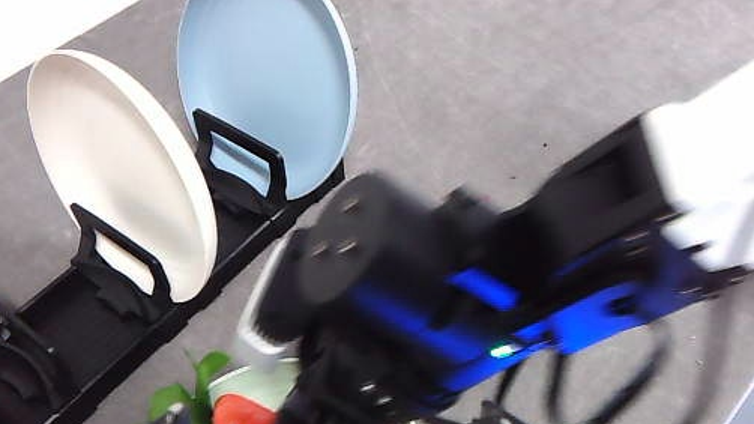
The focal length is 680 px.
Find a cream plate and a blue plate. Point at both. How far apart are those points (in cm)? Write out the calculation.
Cream plate: pixel (122, 167), depth ≈ 54.1 cm
Blue plate: pixel (262, 56), depth ≈ 59.1 cm
Difference in the image plane ≈ 14.9 cm
Depth difference = 59.1 - 54.1 = 5.0 cm
Distance = √(difference in the image plane² + depth difference²) = √(14.9² + 5.0²) = 15.7 cm
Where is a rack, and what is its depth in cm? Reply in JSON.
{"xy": [23, 378], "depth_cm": 52.8}
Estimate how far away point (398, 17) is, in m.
0.800
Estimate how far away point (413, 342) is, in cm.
27.6
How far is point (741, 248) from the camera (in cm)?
25.9
